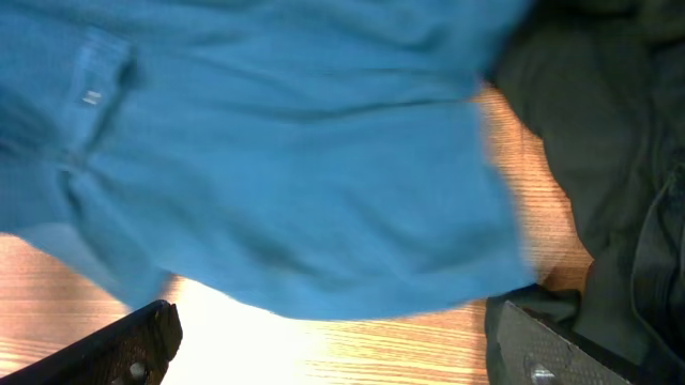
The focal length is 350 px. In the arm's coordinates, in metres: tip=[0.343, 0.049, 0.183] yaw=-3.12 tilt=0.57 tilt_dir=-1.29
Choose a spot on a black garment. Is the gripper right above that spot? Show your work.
Black garment: pixel (589, 74)
Spot straight below the gripper: (379, 263)
Offset right in the picture: about 0.157 m
Offset up in the picture: about 0.140 m
Picture right, in the arm's axes = (cos(yaw), sin(yaw)) = (cos(-3.12), sin(-3.12)) = (-1.000, -0.022)
Picture up, in the arm's axes = (-sin(yaw), cos(yaw)) = (0.022, -1.000)
Move = offset right * picture right + offset up * picture up = 0.157 * (-1.000, -0.022) + 0.140 * (0.022, -1.000) = (-0.154, -0.143) m
New position = tip + move = (0.343, 0.049) + (-0.154, -0.143) = (0.189, -0.094) m
Length of the move = sqrt((-0.154)^2 + (-0.143)^2) = 0.210 m
Lined up (within 0.02 m)? 0.210 >= 0.02, so no
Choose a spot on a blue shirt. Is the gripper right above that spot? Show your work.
Blue shirt: pixel (241, 145)
Spot straight below the gripper: (379, 263)
Offset right in the picture: about -0.122 m
Offset up in the picture: about 0.102 m
Picture right, in the arm's axes = (cos(yaw), sin(yaw)) = (cos(-3.12), sin(-3.12)) = (-1.000, -0.022)
Picture up, in the arm's axes = (-sin(yaw), cos(yaw)) = (0.022, -1.000)
Move = offset right * picture right + offset up * picture up = -0.122 * (-1.000, -0.022) + 0.102 * (0.022, -1.000) = (0.124, -0.099) m
New position = tip + move = (0.343, 0.049) + (0.124, -0.099) = (0.467, -0.050) m
Length of the move = sqrt(0.124^2 + (-0.099)^2) = 0.159 m
Lined up (within 0.02 m)? 0.159 >= 0.02, so no
